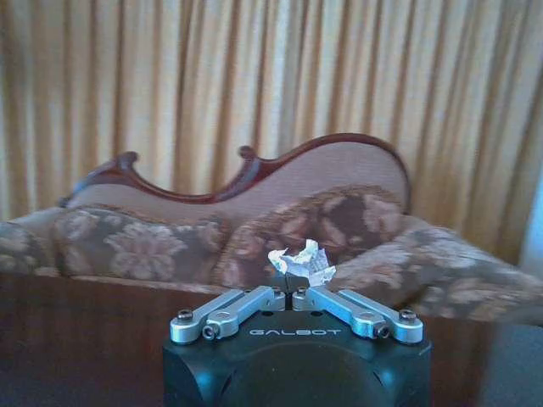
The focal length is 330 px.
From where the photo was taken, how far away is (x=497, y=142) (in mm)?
2124

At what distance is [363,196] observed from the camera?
4.412 feet

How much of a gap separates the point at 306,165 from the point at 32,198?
1800 mm

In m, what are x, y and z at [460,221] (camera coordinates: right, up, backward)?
(1.229, -0.105, -2.105)

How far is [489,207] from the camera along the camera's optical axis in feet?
7.18

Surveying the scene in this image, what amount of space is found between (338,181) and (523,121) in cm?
145.3

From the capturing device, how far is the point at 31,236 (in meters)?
1.27

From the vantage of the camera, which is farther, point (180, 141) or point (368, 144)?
point (180, 141)

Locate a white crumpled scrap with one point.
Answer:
(301,262)

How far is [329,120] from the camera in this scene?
81.85 inches

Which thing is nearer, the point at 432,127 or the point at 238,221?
the point at 238,221

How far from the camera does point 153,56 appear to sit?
6.619ft

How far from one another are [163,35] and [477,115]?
1973 millimetres

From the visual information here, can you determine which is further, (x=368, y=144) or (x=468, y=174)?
(x=468, y=174)

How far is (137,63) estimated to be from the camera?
2.03 meters

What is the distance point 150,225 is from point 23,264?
0.46 metres

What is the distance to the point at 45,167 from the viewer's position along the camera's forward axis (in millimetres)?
2134

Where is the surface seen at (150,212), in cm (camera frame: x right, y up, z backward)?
(-53.2, -3.2, -150.7)
